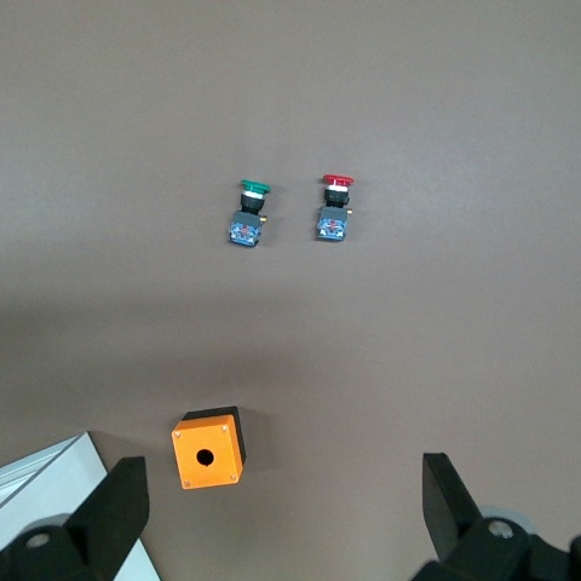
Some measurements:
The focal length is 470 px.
I need to line up with the red cap. How far sideways? Reply in plain English.
1.5 in right.
Q: Based on the wrist camera image, which vertical direction must the end effector shift to point directly at the red cap? Reply in plain English.
It has to go up to point at the red cap.
Robot, how far forward along the tool axis is the red cap from your fingertips? Reply in plain English.
That'd be 16.7 in.
